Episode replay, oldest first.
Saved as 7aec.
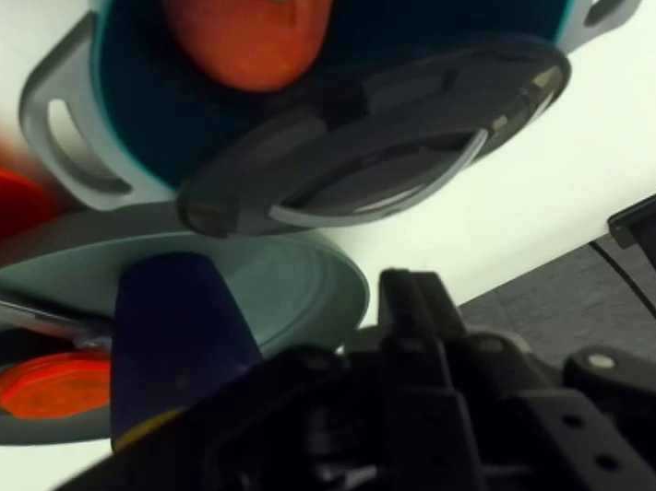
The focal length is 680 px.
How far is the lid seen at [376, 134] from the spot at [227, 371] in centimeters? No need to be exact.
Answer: 16
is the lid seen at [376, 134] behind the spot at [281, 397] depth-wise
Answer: Yes.
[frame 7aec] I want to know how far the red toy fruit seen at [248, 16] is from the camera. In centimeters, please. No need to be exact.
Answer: 18
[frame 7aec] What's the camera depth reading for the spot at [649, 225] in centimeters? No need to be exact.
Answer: 44
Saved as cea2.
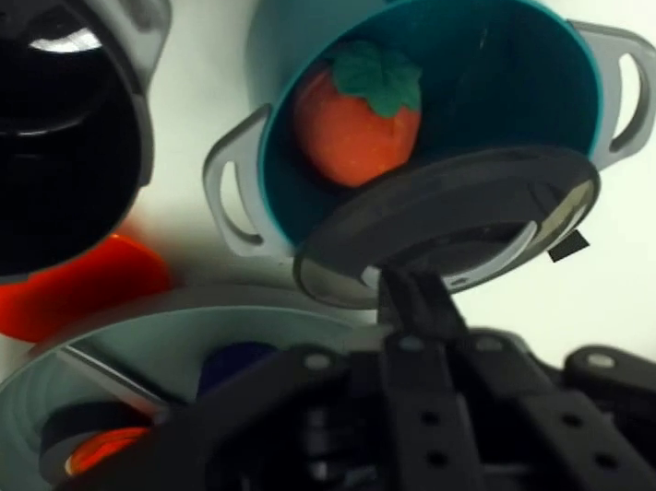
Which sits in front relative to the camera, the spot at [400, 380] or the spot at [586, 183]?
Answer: spot at [400, 380]
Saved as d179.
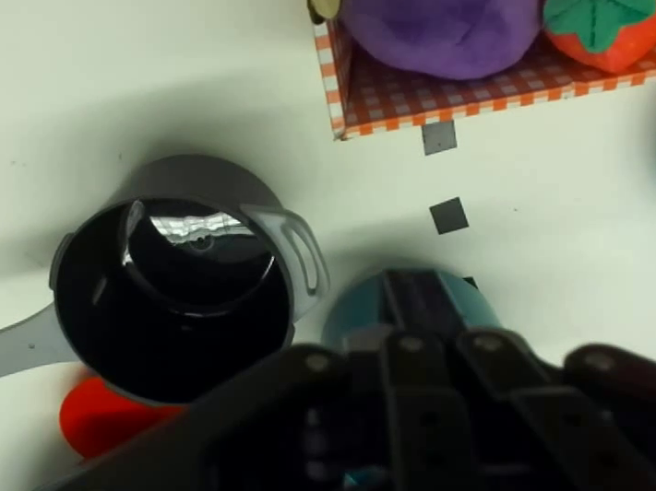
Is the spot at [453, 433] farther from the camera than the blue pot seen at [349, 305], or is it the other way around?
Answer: blue pot seen at [349, 305]
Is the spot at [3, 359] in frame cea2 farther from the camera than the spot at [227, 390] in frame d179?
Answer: Yes.
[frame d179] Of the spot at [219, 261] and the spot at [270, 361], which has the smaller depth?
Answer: spot at [270, 361]
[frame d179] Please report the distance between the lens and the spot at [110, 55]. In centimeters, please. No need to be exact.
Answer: 34
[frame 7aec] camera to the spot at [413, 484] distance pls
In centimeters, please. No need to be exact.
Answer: 8
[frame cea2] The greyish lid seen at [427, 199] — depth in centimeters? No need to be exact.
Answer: 21
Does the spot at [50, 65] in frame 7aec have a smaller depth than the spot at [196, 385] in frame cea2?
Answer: Yes.
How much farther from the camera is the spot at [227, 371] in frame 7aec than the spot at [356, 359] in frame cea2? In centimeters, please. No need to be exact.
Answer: 15
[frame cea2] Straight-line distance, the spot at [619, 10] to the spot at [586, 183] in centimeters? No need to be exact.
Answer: 11
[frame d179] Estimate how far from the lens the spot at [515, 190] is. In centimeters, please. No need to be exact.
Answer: 39
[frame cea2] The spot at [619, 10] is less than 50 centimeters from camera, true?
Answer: Yes.
